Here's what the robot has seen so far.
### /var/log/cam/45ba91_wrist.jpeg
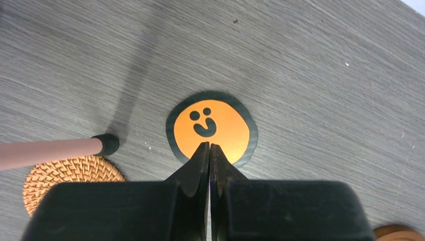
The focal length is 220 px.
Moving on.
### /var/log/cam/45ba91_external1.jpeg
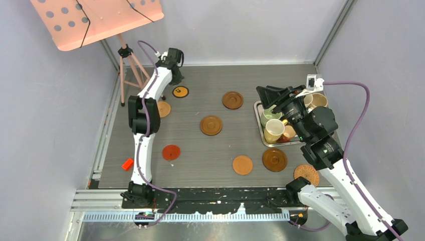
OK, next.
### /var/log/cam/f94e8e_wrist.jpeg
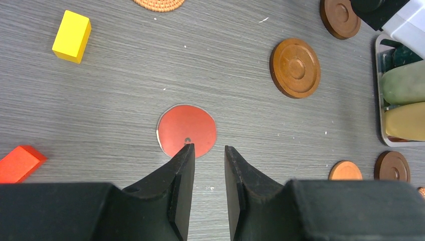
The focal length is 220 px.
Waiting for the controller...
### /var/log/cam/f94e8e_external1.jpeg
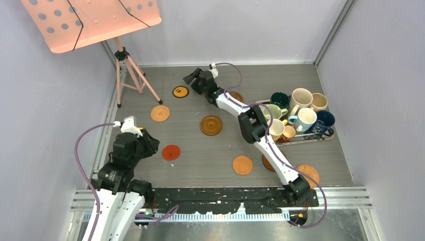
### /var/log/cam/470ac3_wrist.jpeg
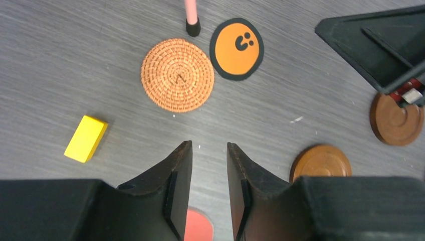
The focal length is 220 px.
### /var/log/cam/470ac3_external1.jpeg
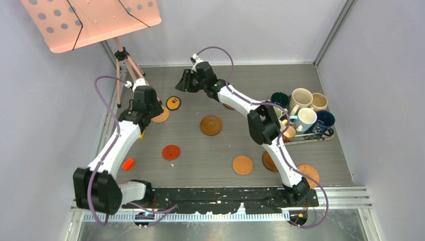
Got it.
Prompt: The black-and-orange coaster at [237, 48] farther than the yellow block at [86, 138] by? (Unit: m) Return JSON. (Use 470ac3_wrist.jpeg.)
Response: {"result_m": 0.067}

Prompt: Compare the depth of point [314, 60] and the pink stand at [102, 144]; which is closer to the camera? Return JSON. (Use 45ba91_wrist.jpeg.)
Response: {"result": "pink stand at [102, 144]"}

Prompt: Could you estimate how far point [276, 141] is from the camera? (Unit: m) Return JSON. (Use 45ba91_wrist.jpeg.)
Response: {"result_m": 0.224}

